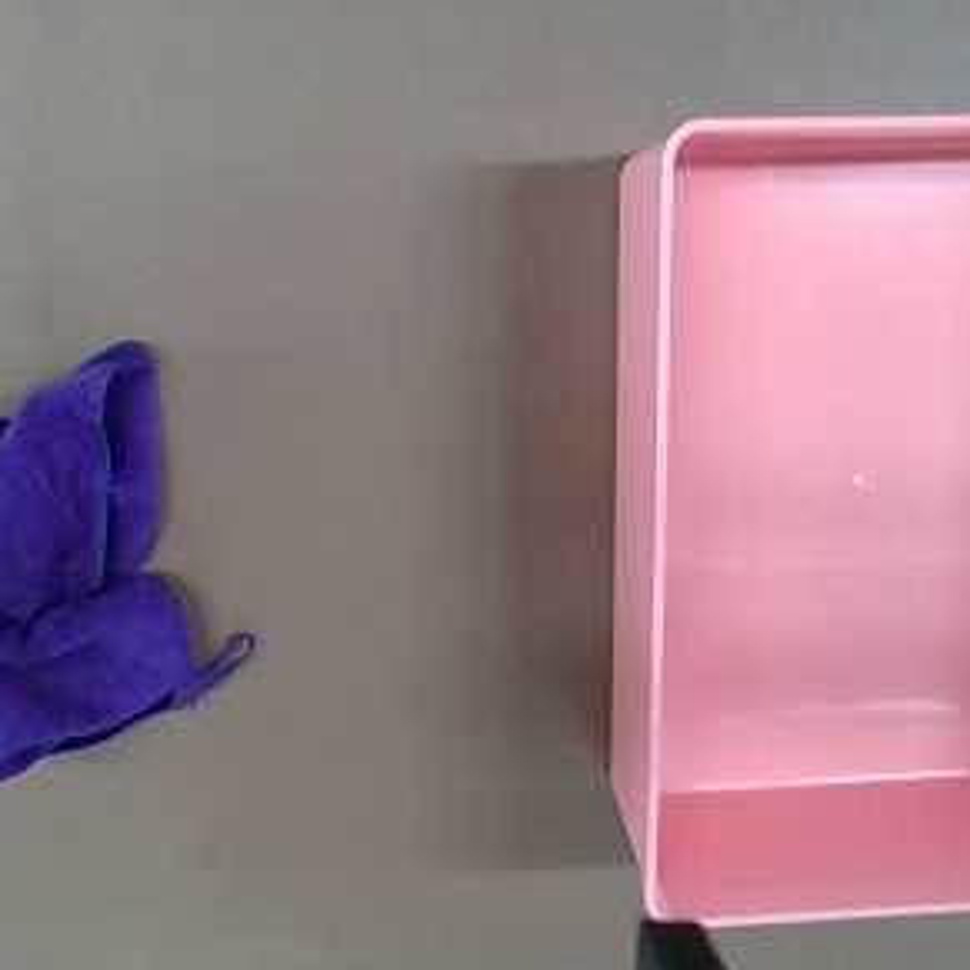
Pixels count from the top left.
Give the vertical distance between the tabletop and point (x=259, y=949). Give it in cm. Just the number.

0.0

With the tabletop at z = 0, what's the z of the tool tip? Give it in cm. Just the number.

42.1

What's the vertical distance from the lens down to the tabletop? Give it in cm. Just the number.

56.9

